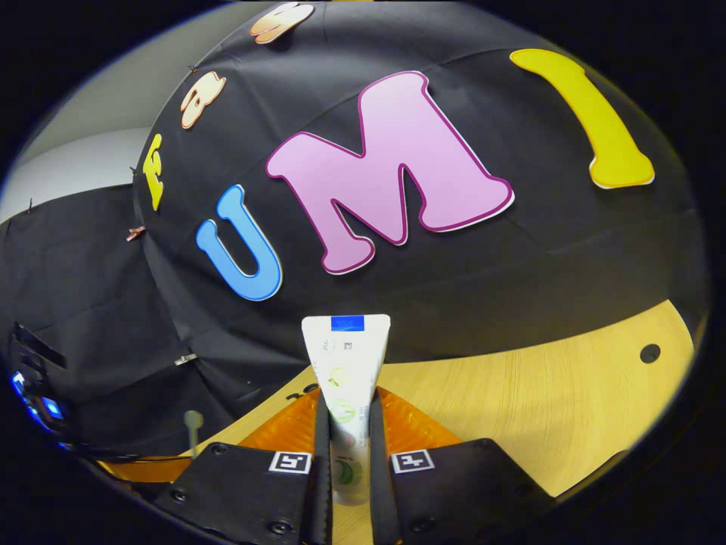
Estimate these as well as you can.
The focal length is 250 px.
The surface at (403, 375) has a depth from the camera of 56.1cm.
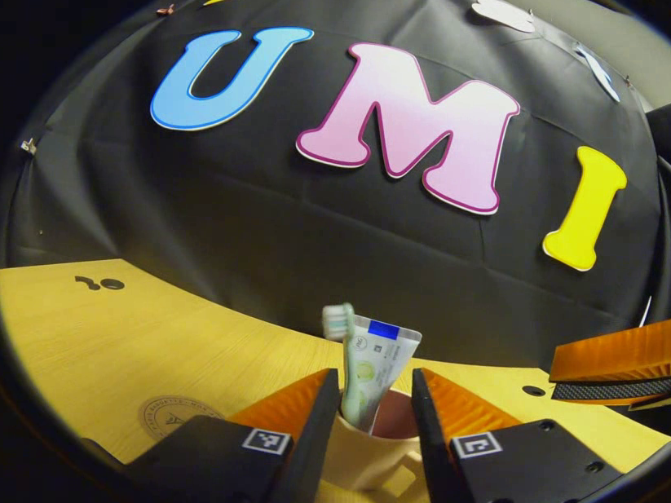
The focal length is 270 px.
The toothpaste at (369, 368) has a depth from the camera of 13.3cm.
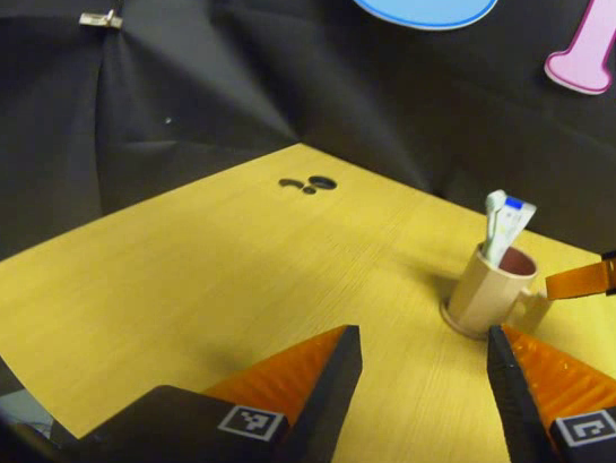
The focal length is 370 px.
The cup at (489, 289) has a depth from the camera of 34.8cm.
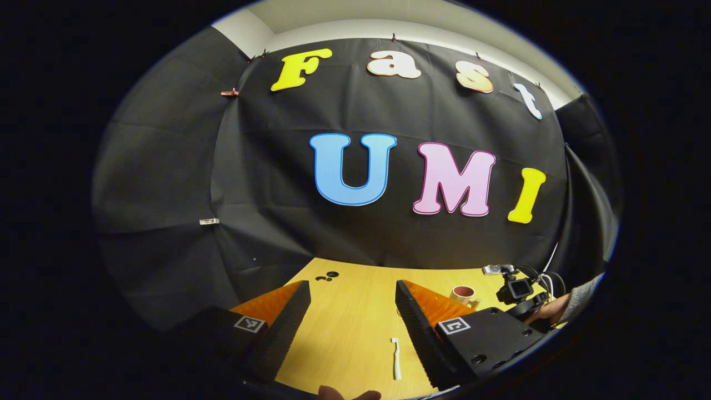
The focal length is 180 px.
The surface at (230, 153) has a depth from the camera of 66.1cm.
